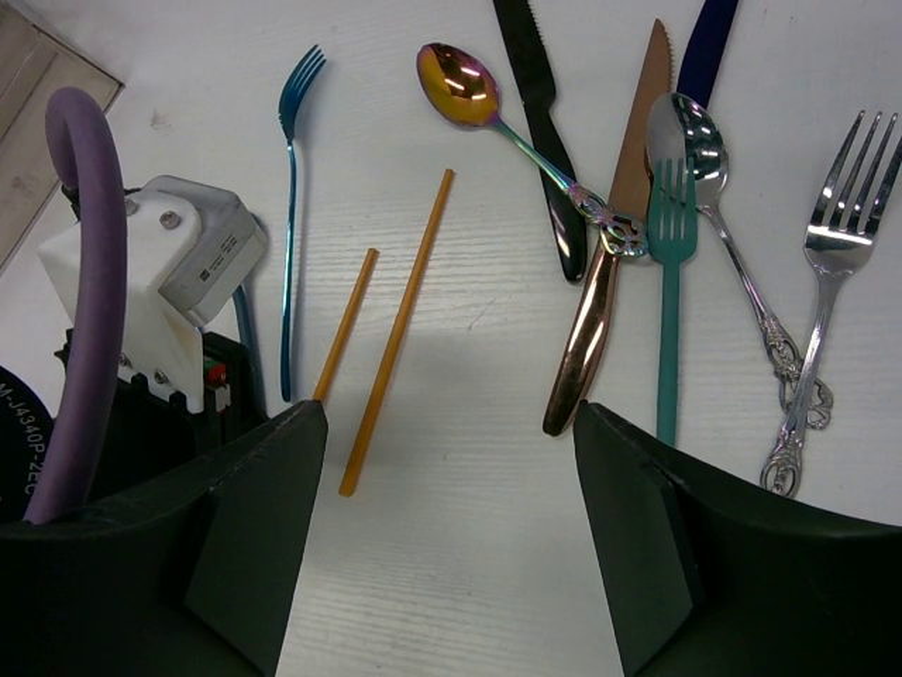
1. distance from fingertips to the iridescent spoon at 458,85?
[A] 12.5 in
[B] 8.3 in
B
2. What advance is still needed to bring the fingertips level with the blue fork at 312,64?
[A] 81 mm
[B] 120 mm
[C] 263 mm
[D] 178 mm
C
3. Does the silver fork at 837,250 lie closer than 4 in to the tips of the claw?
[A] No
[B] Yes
A
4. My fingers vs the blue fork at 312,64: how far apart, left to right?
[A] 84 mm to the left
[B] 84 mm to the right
A
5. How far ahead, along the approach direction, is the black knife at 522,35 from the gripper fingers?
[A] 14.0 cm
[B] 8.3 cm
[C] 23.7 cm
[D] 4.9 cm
C
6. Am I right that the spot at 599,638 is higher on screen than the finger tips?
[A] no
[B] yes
A
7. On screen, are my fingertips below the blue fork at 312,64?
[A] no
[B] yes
B
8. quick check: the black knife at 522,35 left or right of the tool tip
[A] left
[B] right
B
